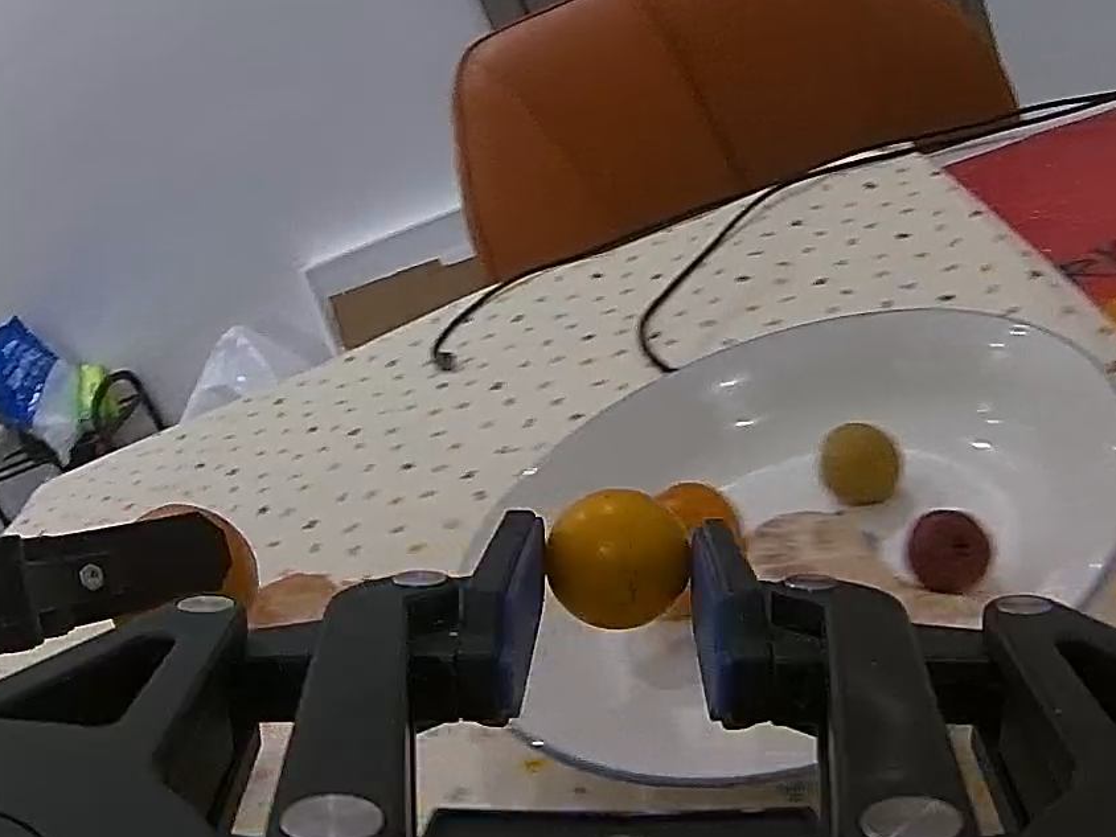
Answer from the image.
Query: Is a gripper opening of 4 cm too small to fit around the yellow-green ball? Return JSON.
Result: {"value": false}
Query: Holding the camera still, in which sideways direction must the dark red berry be moved to be centred in the image? Return JSON.
Result: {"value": "left"}
Query: Should the yellow-green ball be slid right or left to be centred horizontally, assuming the camera doesn't move? Return JSON.
Result: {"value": "left"}
